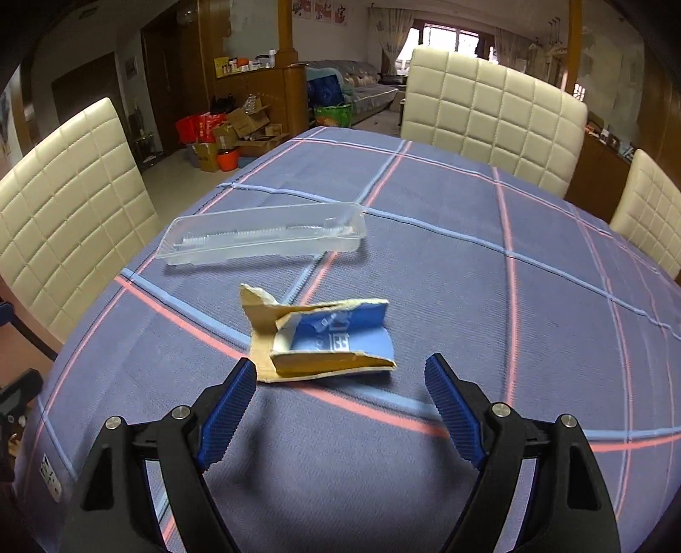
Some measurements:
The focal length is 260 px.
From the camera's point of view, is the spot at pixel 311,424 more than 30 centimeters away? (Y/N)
N
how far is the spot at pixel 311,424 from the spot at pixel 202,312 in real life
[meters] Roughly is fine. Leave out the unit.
0.11
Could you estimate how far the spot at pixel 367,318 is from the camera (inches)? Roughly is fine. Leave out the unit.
6
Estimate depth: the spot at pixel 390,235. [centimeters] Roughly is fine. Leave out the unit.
22
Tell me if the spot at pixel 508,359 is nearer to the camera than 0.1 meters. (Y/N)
N
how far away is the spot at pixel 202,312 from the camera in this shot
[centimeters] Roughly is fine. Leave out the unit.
17
